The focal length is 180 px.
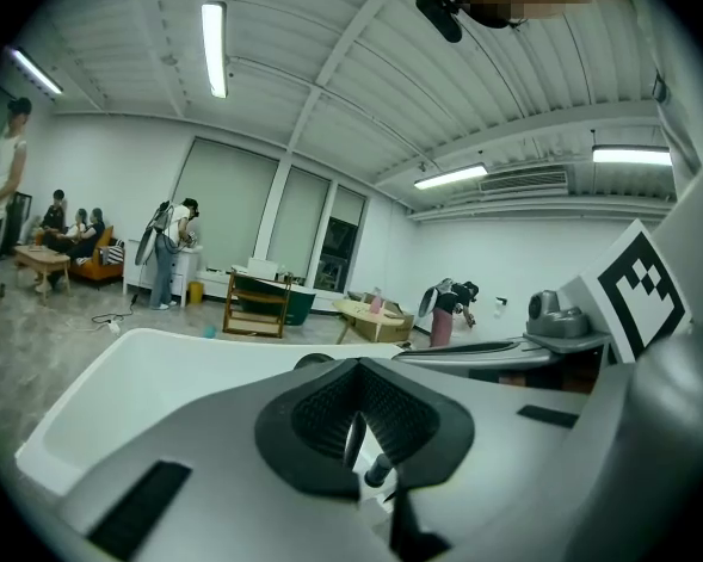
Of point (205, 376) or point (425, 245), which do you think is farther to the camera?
point (425, 245)

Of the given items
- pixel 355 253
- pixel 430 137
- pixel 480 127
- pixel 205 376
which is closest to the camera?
pixel 205 376

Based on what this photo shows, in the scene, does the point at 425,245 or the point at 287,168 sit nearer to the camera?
the point at 287,168

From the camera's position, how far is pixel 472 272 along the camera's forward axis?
2.945 m

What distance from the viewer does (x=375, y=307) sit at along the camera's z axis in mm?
1407

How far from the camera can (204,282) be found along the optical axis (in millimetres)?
2348

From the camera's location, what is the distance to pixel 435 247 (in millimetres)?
3700

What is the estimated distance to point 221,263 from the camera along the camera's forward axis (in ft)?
8.386

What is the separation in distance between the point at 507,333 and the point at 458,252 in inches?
68.18

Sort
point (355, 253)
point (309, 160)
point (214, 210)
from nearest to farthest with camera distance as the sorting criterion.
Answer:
point (214, 210), point (309, 160), point (355, 253)

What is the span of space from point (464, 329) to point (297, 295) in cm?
264.6

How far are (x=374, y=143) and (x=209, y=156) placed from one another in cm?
262.9

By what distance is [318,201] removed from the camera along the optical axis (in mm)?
3188

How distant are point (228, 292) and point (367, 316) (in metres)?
1.526

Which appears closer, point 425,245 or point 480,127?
point 480,127

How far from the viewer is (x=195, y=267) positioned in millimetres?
2146

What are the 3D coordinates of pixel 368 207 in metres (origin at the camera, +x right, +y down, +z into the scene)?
(0.345, -1.532, 3.538)

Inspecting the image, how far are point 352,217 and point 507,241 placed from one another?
294.4 centimetres

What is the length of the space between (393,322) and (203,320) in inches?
84.88

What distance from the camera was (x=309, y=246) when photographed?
3.274m

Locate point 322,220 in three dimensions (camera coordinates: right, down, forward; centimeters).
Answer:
(-53.4, -113.2, 321.4)

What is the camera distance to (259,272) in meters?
1.854

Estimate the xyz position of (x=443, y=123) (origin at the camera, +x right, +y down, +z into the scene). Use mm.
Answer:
(1056, -1802, 1512)
